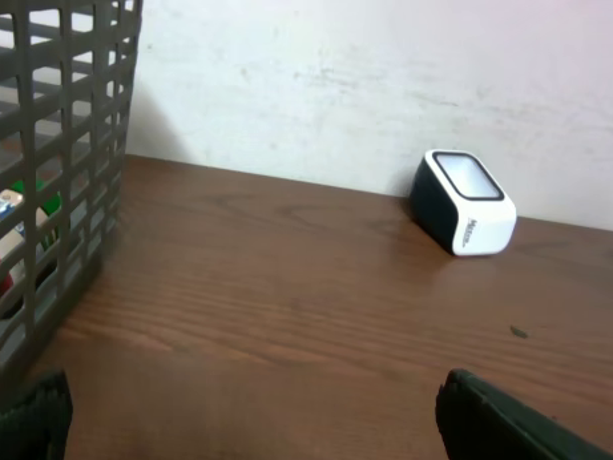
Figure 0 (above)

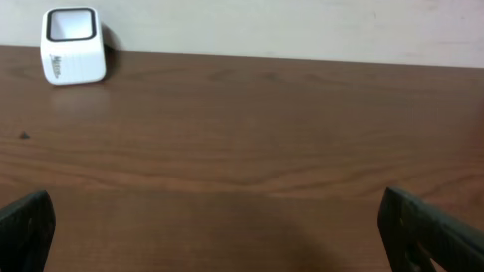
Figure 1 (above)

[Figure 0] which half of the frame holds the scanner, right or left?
right
